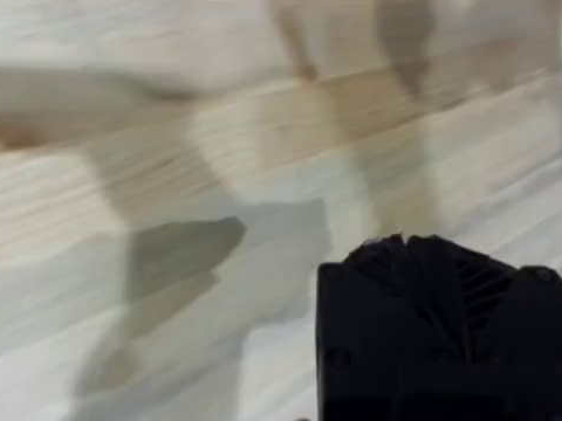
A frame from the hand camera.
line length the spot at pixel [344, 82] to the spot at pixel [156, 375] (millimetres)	221
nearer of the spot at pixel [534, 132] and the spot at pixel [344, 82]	spot at pixel [344, 82]
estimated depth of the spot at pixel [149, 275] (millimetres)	242
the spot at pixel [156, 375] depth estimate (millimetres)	251
